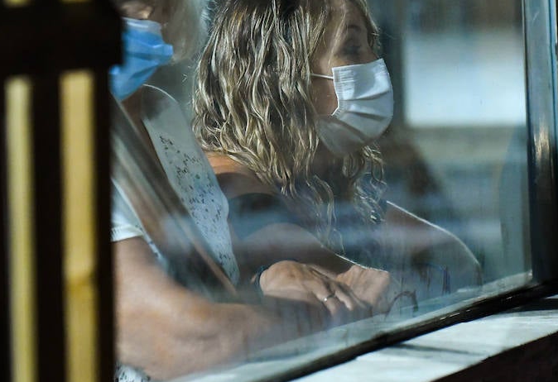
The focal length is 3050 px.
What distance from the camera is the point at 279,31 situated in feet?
19.9

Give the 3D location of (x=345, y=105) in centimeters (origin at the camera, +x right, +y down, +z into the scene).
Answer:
(14, -18, 627)

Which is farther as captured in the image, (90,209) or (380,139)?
(380,139)

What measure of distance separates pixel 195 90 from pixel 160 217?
0.38 metres

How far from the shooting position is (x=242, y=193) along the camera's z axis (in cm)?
599

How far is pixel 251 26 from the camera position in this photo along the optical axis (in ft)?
19.6

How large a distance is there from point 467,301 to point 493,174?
0.66 m

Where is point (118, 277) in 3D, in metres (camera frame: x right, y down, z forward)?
(-0.29, 0.15, 5.45)

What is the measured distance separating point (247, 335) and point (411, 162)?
1.35 meters

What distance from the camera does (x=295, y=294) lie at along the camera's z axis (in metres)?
5.95

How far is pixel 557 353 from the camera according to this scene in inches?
242

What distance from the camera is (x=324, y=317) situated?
600cm

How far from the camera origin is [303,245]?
6.11 m

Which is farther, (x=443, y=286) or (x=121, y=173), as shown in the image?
(x=443, y=286)

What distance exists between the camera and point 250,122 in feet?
19.9

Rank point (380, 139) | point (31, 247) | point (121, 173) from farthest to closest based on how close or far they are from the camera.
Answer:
point (380, 139) → point (121, 173) → point (31, 247)

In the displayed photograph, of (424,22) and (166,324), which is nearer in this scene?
(166,324)

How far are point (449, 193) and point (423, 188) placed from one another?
21cm

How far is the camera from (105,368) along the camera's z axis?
4326 mm

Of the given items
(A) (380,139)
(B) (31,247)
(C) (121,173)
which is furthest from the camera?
(A) (380,139)

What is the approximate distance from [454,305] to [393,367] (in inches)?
37.9

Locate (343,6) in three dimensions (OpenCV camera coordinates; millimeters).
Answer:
(133, -380, 6252)

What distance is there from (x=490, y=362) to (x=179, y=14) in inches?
34.7
